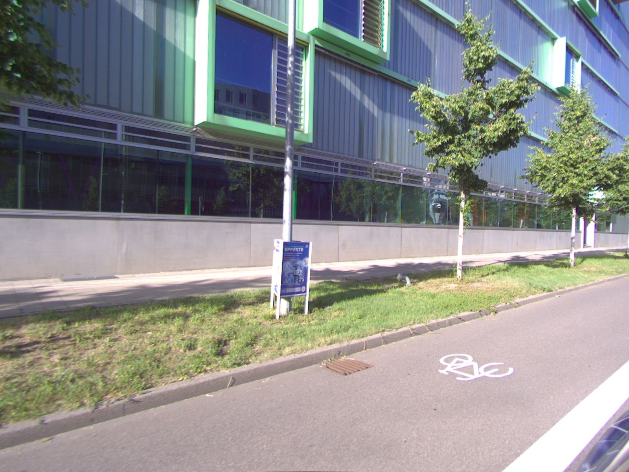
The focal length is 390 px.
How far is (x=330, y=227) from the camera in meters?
14.0

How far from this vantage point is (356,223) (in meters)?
14.9

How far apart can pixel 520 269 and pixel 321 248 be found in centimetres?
704

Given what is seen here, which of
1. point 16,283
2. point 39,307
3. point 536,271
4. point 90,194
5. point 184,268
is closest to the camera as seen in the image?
point 39,307

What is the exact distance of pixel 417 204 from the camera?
24.5 m

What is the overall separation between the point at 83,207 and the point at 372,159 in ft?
33.7

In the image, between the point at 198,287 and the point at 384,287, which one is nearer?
the point at 198,287

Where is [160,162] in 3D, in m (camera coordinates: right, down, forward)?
(-3.99, -1.84, 10.05)

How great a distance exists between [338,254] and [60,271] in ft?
28.5

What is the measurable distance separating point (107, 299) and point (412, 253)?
13117mm

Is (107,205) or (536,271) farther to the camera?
(536,271)

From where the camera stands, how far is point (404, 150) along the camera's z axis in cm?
1677

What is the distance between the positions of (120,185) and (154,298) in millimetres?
3869

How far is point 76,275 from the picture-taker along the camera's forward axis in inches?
351

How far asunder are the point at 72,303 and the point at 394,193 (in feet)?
63.3

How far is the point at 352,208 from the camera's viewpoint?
79950 millimetres

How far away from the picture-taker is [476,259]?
16.8m

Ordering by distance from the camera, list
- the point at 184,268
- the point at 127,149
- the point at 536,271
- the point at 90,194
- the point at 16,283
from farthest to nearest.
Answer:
the point at 536,271 → the point at 184,268 → the point at 127,149 → the point at 90,194 → the point at 16,283

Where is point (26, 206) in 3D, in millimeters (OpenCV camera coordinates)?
(-6197, -604, 8311)

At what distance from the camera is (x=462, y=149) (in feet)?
32.7

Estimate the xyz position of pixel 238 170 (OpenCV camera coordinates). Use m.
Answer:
(-3.33, -2.73, 16.93)

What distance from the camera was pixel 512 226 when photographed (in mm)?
23569

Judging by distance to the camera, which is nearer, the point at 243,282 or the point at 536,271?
the point at 243,282
